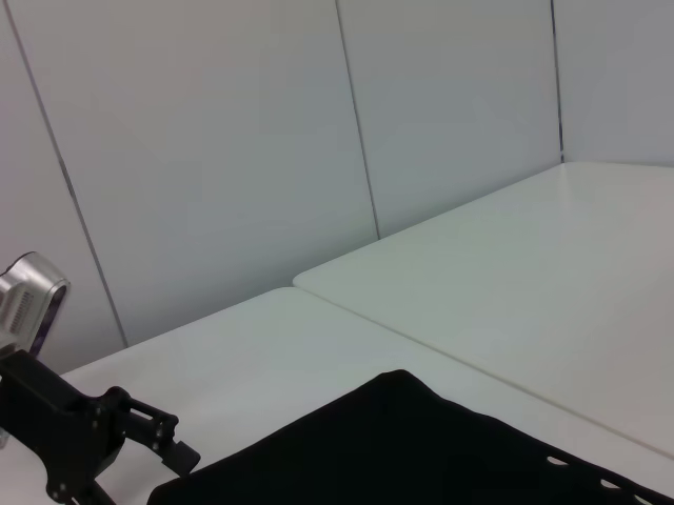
Query: What's the range from the camera to the spot at pixel (37,25)?
A. 1.04 m
B. 0.71 m
Result: B
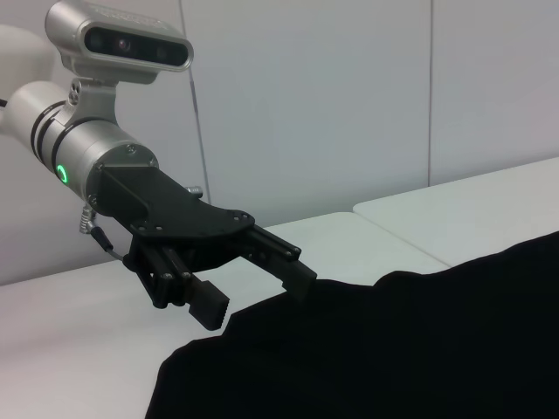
Query: What's the range from the camera to the spot at pixel (493,91)?
A. 1.69 m
B. 3.01 m
C. 5.34 m
D. 0.95 m
Result: D
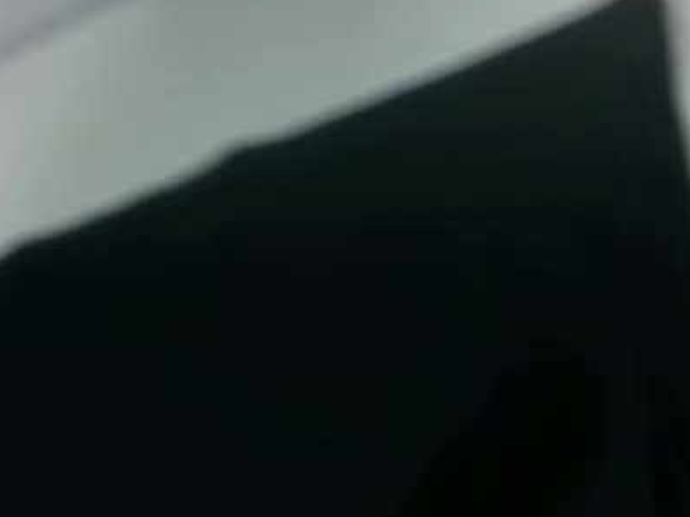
Query: What's the range from the camera to the shirt at pixel (293,367)?
A. 0.30 m
B. 0.44 m
C. 0.21 m
Result: B
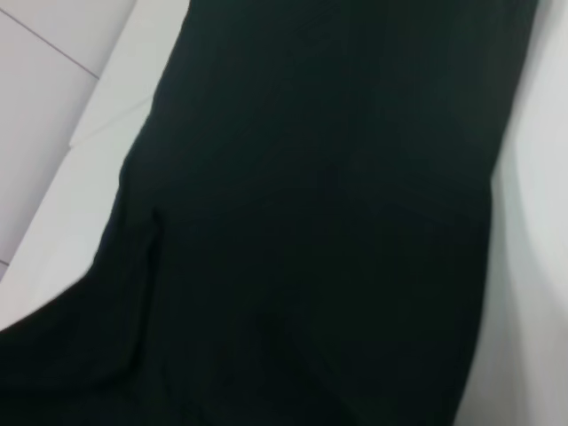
Query: What's the range from the camera to the spot at pixel (68,271)?
A. 0.18 m
B. 0.35 m
C. 0.09 m
D. 0.67 m
Result: D
